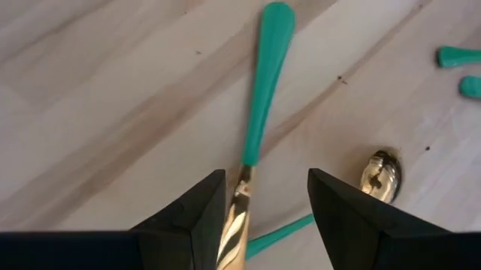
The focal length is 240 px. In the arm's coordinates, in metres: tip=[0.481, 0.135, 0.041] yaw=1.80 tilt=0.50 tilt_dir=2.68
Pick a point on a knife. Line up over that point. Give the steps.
Knife: at (263, 75)
Spot straight below the gripper: (240, 169)
Offset right in the picture ≈ 0.013 m
Offset up in the picture ≈ 0.056 m
Picture right, in the arm's axes = (cos(yaw), sin(yaw)) = (cos(1.80), sin(1.80)) = (-0.227, 0.974)
Picture up, in the arm's axes = (-sin(yaw), cos(yaw)) = (-0.974, -0.227)
Move = offset right × picture right + offset up × picture up = 0.013 × (-0.227, 0.974) + 0.056 × (-0.974, -0.227) = (-0.057, 0.000) m
New position = tip + move = (0.481, 0.135) + (-0.057, 0.000) = (0.424, 0.135) m
Distance to move = √((-0.057)² + 0.000²) = 0.057 m
Lined up already (within 0.02 m)? 0.057 ≥ 0.02, so no
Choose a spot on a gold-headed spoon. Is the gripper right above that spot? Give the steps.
Gold-headed spoon: at (380, 176)
Spot straight below the gripper: (240, 169)
Offset right in the picture ≈ 0.105 m
Offset up in the picture ≈ -0.009 m
Picture right, in the arm's axes = (cos(yaw), sin(yaw)) = (cos(1.80), sin(1.80)) = (-0.227, 0.974)
Picture up, in the arm's axes = (-sin(yaw), cos(yaw)) = (-0.974, -0.227)
Move = offset right × picture right + offset up × picture up = 0.105 × (-0.227, 0.974) + (-0.009) × (-0.974, -0.227) = (-0.015, 0.104) m
New position = tip + move = (0.481, 0.135) + (-0.015, 0.104) = (0.466, 0.239) m
Distance to move = √((-0.015)² + 0.104²) = 0.105 m
Lined up (within 0.02 m)? 0.105 ≥ 0.02, so no
